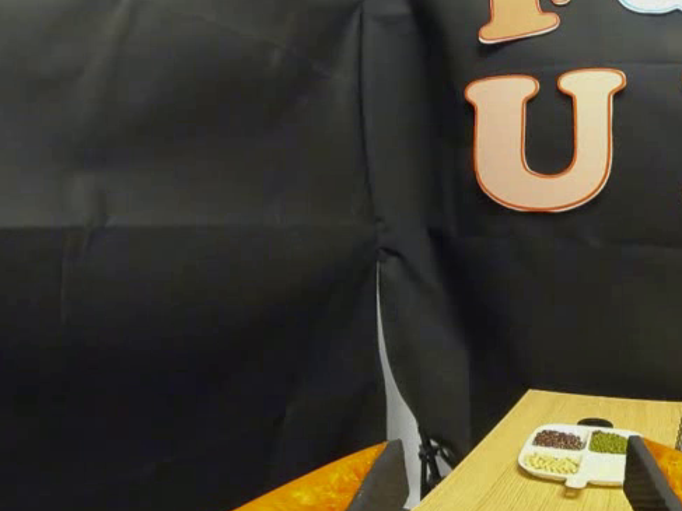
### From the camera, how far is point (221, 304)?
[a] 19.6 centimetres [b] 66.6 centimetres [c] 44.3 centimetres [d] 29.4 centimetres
b

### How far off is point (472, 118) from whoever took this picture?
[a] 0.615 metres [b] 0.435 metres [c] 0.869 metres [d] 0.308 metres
c

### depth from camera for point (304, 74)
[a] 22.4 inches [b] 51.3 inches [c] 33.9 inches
c

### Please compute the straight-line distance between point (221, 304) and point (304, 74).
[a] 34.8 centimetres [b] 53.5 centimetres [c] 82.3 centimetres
b

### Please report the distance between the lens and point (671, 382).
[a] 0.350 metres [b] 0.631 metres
b

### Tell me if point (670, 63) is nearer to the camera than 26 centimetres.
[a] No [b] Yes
a

